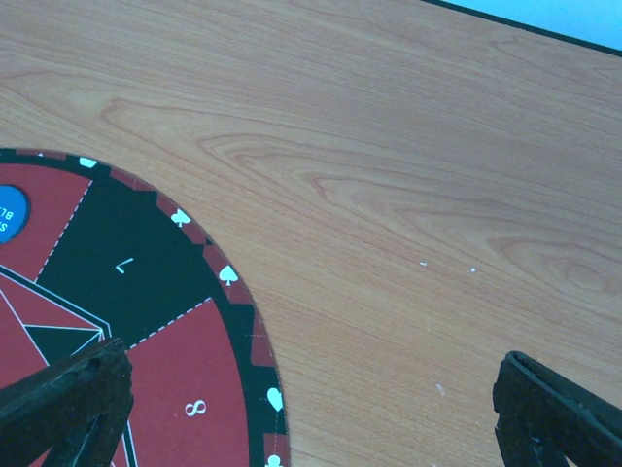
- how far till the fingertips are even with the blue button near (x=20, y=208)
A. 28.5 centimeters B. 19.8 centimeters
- B
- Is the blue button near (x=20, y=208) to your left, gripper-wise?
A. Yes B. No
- A
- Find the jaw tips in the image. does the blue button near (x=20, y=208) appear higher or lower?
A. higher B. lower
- A
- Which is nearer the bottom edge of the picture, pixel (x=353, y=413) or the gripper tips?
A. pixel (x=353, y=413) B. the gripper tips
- A
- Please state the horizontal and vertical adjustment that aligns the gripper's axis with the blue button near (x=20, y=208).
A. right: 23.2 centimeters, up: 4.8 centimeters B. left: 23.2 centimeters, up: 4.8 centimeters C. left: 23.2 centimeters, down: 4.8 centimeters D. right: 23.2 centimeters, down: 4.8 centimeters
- C
